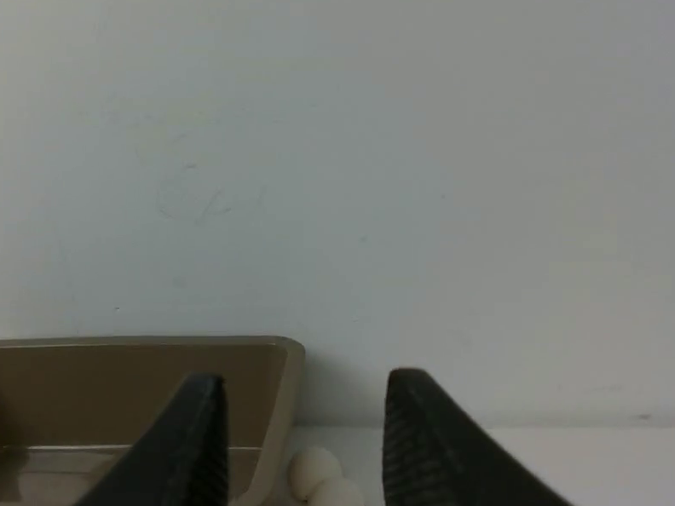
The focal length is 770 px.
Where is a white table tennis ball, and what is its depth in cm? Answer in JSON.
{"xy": [314, 466], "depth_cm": 55.9}
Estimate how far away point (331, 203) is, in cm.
60.2
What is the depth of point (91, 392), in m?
0.655
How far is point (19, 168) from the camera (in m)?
0.626
